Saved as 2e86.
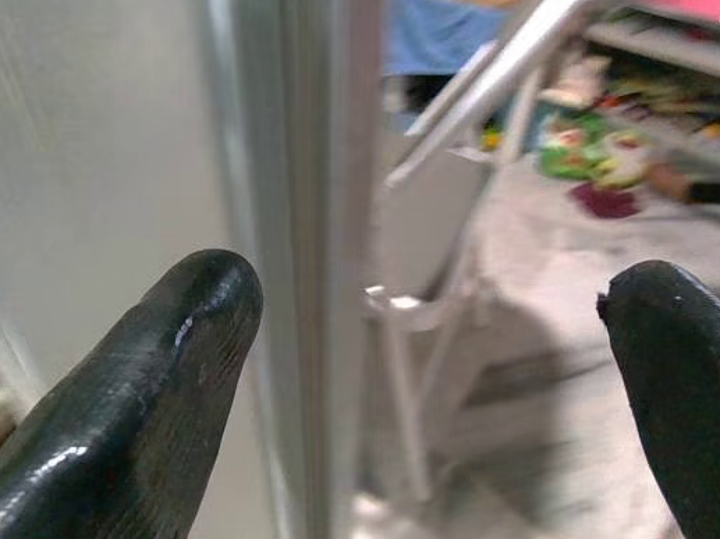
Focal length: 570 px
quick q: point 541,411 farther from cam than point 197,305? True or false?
true
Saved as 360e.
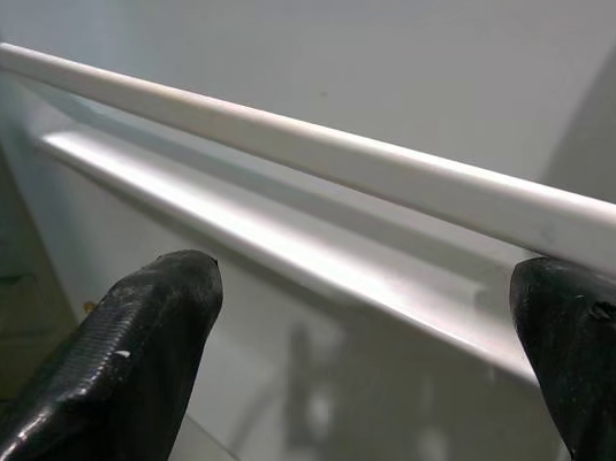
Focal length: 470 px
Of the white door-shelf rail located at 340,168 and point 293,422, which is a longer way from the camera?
point 293,422
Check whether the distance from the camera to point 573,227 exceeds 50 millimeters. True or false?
true
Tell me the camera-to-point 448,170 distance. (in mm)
110 millimeters
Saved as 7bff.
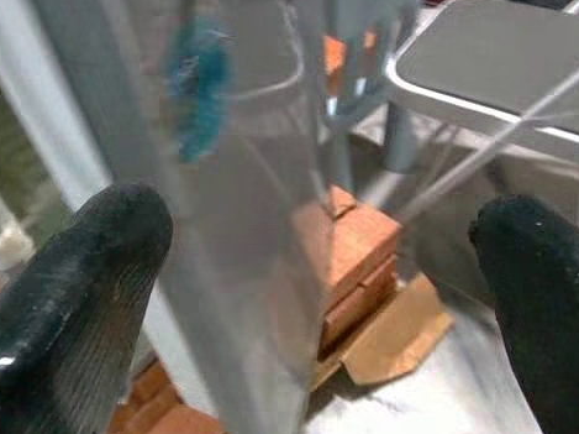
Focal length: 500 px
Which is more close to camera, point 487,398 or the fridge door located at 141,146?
the fridge door located at 141,146
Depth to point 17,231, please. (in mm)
406 millimeters
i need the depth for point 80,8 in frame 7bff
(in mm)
196 millimeters
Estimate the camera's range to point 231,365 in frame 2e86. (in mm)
89 millimeters
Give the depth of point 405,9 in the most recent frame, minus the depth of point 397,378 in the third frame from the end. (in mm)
166 millimeters
